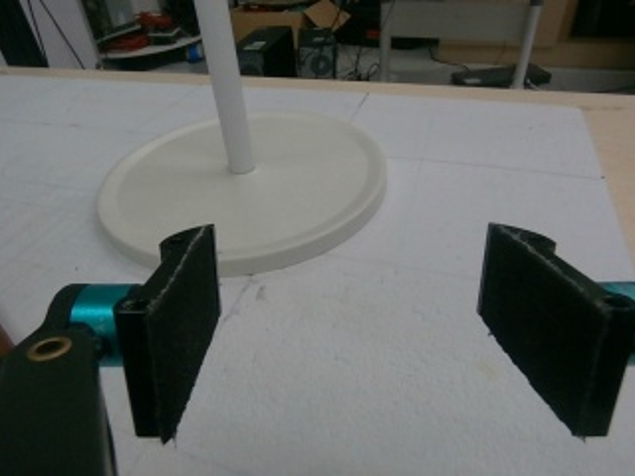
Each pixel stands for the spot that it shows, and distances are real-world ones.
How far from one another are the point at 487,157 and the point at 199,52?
291.9 cm

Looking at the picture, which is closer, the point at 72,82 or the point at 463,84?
the point at 72,82

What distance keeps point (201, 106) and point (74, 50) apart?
2.297m

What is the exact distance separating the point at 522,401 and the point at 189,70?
9.287 ft

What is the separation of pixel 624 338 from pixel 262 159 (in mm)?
283

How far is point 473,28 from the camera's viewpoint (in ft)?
6.042

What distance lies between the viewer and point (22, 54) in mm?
1280

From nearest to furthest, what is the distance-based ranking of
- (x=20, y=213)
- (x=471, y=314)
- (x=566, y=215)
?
(x=471, y=314) → (x=566, y=215) → (x=20, y=213)

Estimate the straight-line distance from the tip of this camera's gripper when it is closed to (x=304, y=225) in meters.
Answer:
0.147

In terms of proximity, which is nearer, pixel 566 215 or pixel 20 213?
pixel 566 215

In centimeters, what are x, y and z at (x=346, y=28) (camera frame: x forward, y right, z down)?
(252.6, 16.8, -122.9)

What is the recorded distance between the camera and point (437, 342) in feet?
0.658

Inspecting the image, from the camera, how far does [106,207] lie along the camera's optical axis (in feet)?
0.938

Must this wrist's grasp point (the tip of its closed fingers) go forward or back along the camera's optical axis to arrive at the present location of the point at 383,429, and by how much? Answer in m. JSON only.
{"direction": "forward", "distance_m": 0.057}

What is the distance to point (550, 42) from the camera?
2168mm

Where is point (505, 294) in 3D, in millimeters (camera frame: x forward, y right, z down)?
(94, 41, 12)

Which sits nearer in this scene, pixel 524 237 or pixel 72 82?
pixel 524 237

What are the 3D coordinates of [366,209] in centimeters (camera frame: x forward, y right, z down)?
(27.1, 3.0, -1.8)

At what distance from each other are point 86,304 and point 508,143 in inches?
13.54

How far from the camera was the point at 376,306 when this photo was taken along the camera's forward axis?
22.0cm

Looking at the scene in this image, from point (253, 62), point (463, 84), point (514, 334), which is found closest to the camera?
point (514, 334)

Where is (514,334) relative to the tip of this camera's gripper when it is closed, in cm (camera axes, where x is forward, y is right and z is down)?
(-2.2, 3.6, 1.4)

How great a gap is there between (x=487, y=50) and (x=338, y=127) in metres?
2.275

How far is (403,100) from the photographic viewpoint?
1.411 ft

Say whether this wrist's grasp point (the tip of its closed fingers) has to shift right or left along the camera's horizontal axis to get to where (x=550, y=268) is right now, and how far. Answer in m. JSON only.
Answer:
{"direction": "right", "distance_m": 0.037}

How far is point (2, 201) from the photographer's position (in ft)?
1.065

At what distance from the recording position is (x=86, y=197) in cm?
32.0
